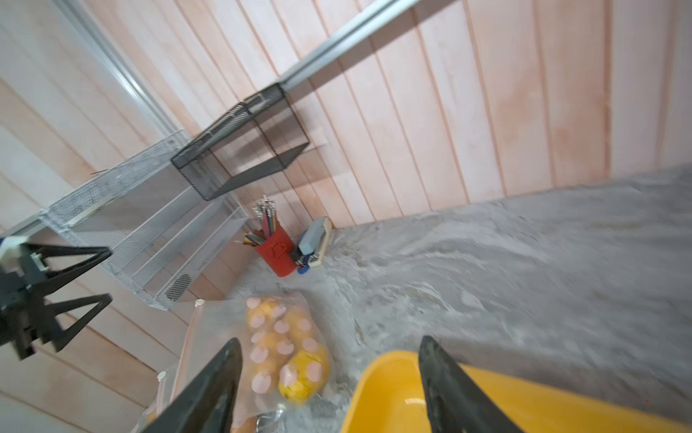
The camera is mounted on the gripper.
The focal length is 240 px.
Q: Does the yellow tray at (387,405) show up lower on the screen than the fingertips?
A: Yes
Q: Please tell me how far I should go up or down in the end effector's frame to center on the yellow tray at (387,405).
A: Down 0.242m
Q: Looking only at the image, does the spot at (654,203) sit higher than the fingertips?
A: Yes
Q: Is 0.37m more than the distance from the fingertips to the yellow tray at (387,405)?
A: Yes
